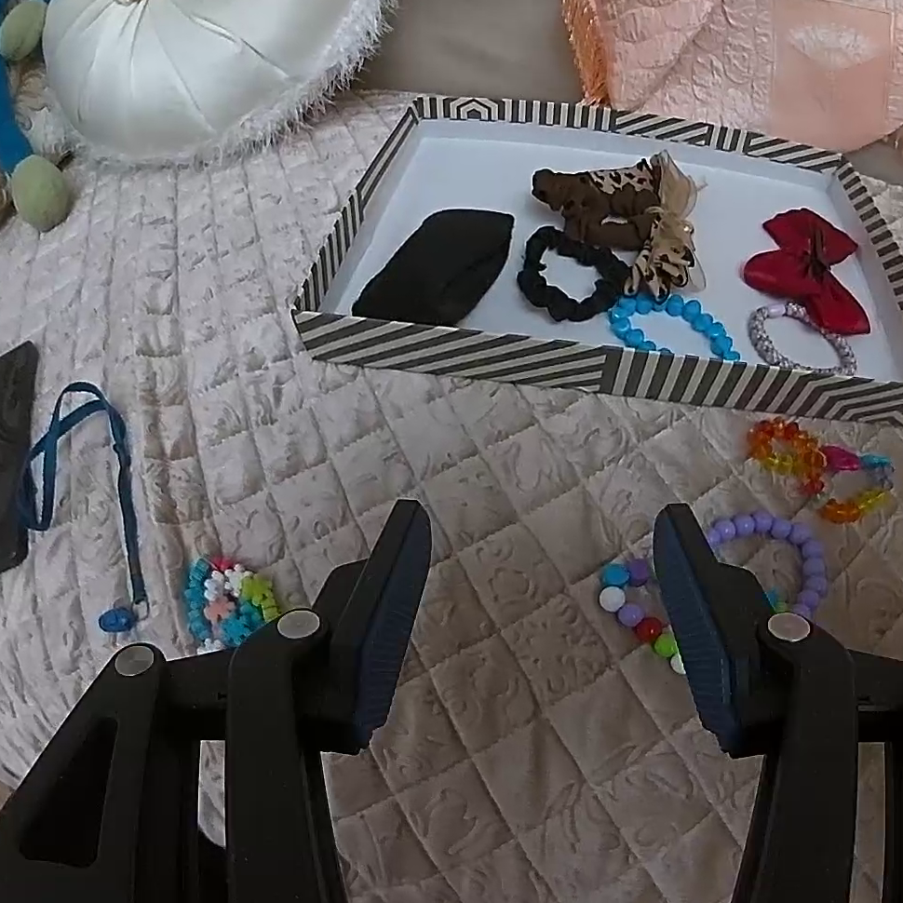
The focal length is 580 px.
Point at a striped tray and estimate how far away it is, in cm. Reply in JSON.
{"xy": [337, 338], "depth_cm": 25.8}
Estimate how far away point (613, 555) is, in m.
0.221
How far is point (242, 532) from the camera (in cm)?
21.6
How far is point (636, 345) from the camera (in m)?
0.281
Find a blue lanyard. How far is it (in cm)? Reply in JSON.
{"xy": [68, 422], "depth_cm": 22.4}
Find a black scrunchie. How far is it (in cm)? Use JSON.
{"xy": [544, 295], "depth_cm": 28.9}
